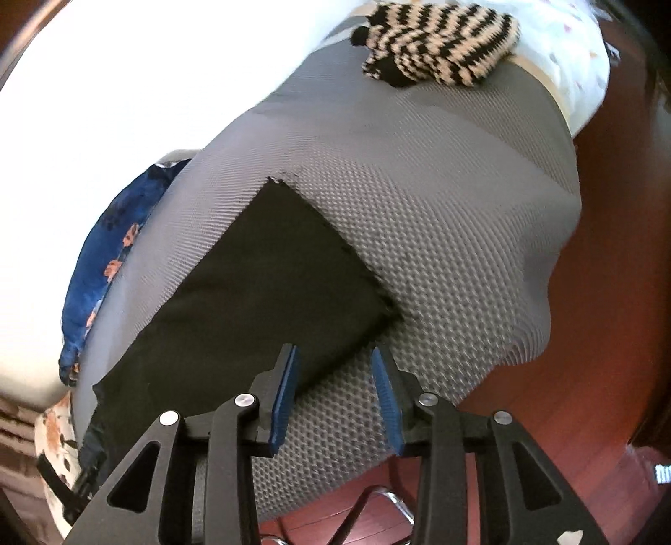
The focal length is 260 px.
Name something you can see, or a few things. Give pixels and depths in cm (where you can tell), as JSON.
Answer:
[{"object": "mattress", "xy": [440, 235], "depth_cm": 16.3}, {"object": "black-and-beige striped knit", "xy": [436, 46]}]

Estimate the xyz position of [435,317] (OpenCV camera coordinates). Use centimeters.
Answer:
(6.1, 2.1, 14.6)

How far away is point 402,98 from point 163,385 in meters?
0.496

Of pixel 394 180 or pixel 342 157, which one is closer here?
pixel 394 180

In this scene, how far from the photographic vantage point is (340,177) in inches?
8.85

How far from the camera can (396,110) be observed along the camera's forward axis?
0.939 ft

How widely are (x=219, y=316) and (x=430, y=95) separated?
1.302 ft

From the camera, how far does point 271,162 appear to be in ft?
0.958

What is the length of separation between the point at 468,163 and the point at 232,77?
54.4cm

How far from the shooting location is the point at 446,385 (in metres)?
0.128

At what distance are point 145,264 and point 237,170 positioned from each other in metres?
0.246

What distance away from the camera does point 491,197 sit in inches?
6.62

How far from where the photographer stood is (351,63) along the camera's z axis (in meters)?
0.379

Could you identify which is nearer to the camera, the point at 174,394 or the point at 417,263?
the point at 417,263

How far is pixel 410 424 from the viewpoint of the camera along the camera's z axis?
0.071m

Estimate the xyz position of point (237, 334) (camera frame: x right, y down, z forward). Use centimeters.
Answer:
(-8.0, 4.3, 20.1)

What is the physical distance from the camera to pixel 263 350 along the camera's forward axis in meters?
0.183

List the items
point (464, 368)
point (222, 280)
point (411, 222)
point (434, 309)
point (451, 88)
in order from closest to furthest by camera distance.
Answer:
point (464, 368) → point (434, 309) → point (411, 222) → point (222, 280) → point (451, 88)
